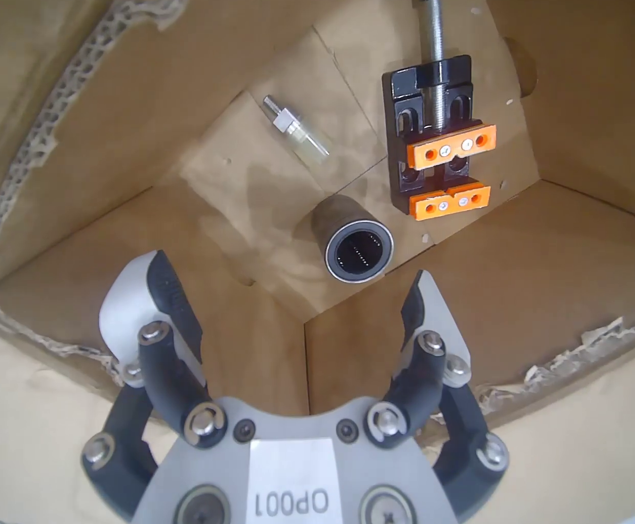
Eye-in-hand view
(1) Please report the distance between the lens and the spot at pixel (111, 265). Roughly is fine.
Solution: 13 centimeters
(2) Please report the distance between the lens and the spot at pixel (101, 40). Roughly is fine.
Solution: 4 centimeters
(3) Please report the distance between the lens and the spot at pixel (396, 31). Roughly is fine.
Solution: 17 centimeters
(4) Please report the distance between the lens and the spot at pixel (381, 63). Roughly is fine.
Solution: 18 centimeters
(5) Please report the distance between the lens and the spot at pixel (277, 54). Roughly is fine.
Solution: 16 centimeters
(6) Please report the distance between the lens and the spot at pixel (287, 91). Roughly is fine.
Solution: 18 centimeters
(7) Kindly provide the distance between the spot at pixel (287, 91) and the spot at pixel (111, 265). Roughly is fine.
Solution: 17 centimeters
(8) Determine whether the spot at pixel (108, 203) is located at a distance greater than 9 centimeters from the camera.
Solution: yes
